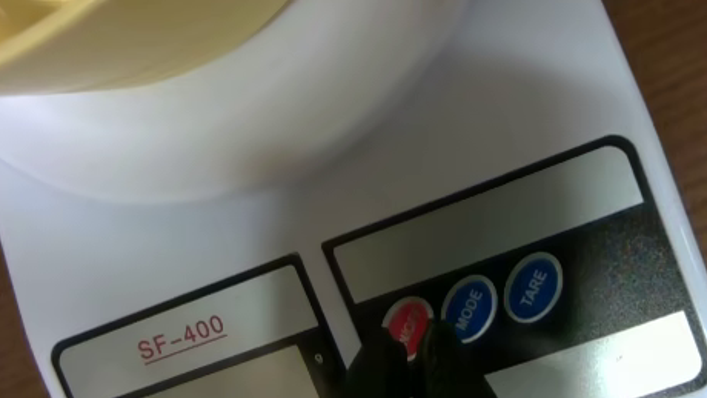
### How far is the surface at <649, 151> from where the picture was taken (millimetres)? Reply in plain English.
In this image, the depth of the surface at <649, 151> is roughly 92 millimetres.

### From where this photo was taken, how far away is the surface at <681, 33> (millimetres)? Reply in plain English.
The surface at <681, 33> lies at roughly 109 millimetres from the camera.

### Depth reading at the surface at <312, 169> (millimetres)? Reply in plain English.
The distance from the camera to the surface at <312, 169> is 108 millimetres.

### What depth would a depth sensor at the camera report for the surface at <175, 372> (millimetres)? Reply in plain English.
From the look of it, the surface at <175, 372> is 122 millimetres from the camera.

